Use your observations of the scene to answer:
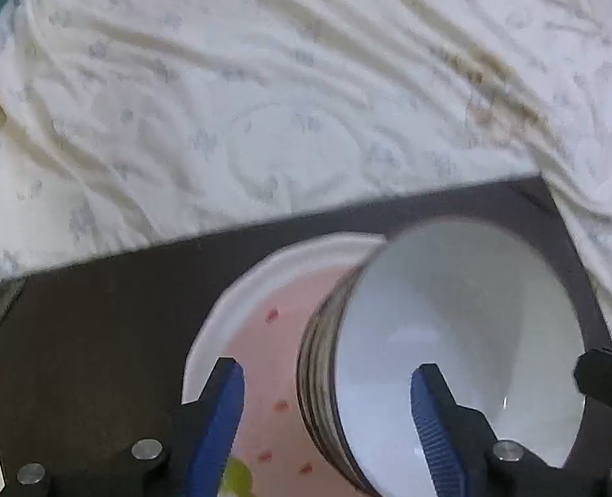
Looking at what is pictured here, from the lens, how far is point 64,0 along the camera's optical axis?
0.343m

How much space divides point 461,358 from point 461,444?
0.063m

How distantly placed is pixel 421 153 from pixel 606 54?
43.8cm

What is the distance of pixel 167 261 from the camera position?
0.874 feet

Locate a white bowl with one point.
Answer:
(457,320)

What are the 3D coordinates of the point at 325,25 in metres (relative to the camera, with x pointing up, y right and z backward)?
(0.228, 0.017, -0.377)

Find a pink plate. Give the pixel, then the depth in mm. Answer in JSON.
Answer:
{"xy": [270, 347], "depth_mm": 229}

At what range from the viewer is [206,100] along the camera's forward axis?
0.326m

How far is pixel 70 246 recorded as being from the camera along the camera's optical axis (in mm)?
260

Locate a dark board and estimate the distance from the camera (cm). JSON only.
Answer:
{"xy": [90, 340], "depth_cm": 23.7}

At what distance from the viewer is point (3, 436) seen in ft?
0.655

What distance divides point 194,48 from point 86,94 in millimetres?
109

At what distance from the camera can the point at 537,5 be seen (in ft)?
1.526

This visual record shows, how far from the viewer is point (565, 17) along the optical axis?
471mm

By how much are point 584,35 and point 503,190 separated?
40.2cm

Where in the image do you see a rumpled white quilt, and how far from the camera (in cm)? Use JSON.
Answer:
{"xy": [323, 74], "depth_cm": 35.5}

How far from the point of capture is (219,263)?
270 mm

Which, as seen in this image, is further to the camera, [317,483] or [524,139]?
[524,139]

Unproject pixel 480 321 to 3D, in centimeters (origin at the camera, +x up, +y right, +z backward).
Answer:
(-2.5, 6.1, -13.4)

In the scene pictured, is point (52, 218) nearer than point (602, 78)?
Yes

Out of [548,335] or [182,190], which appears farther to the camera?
[182,190]
